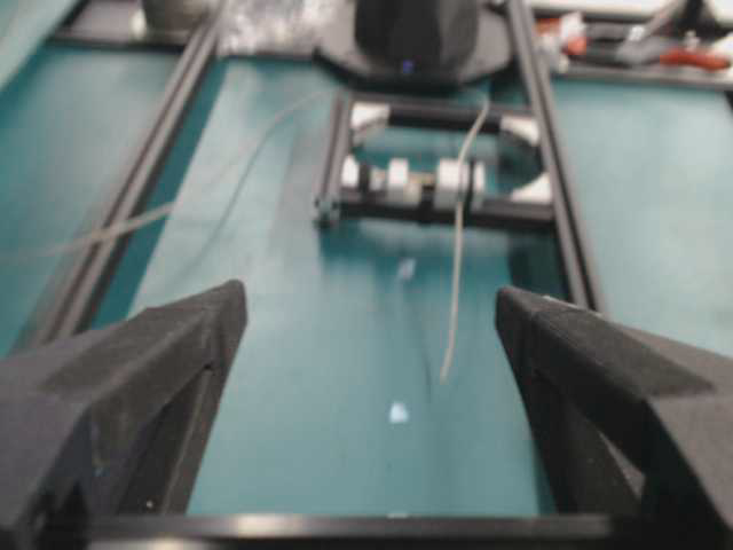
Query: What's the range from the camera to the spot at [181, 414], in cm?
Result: ~13.8 centimeters
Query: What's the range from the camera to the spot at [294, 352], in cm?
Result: ~44.3 centimeters
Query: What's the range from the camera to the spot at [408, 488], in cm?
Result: ~37.6 centimeters
